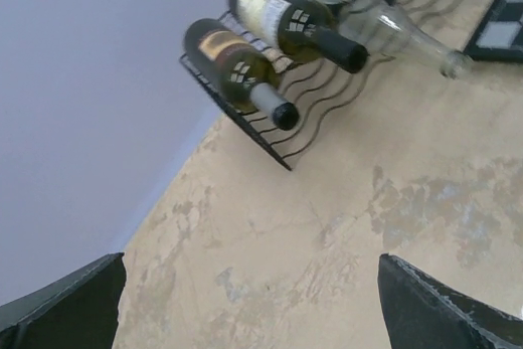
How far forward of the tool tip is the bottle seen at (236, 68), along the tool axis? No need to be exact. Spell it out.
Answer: Three hundred sixty-one millimetres
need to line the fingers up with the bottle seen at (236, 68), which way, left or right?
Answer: Left
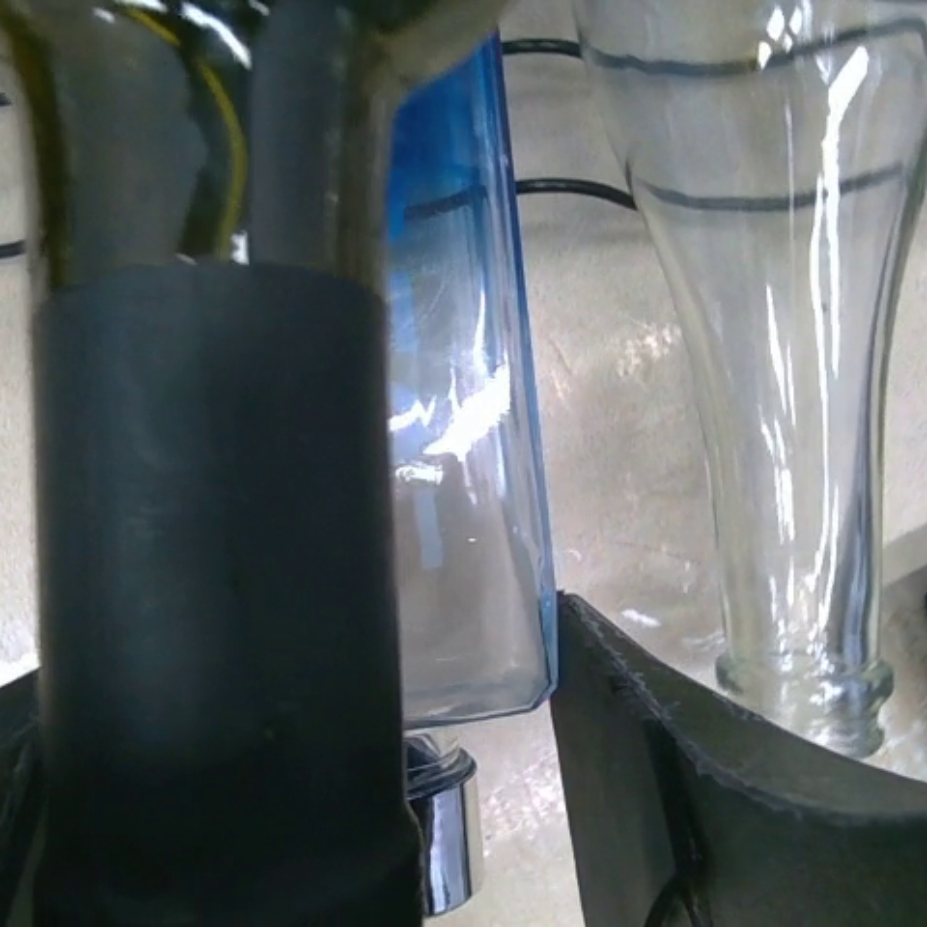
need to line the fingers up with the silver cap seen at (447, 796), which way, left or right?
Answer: Right
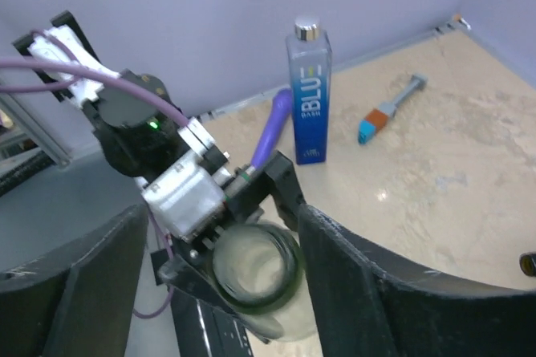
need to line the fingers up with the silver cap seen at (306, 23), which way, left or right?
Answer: Right
